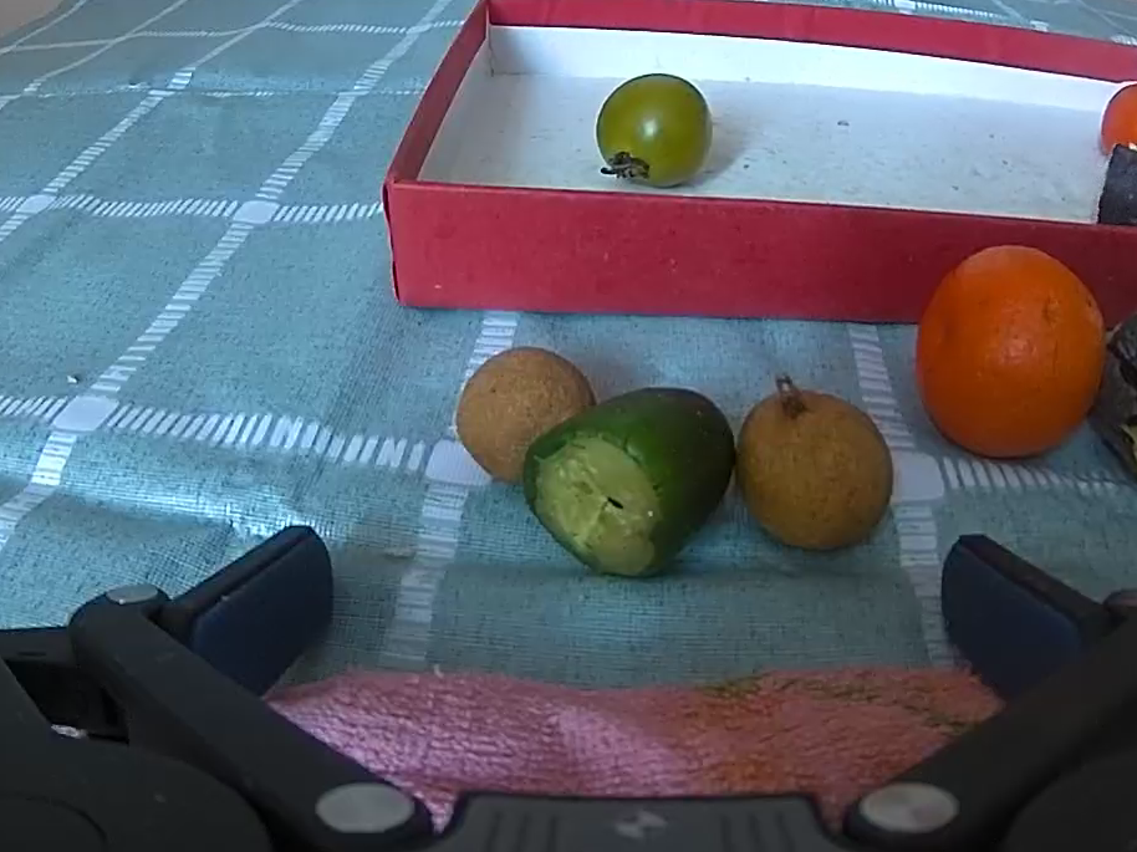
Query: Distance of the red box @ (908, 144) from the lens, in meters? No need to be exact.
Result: 0.33 m
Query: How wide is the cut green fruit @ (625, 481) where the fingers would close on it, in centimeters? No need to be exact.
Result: 3 cm
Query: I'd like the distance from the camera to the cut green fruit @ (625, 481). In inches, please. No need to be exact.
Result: 6 in
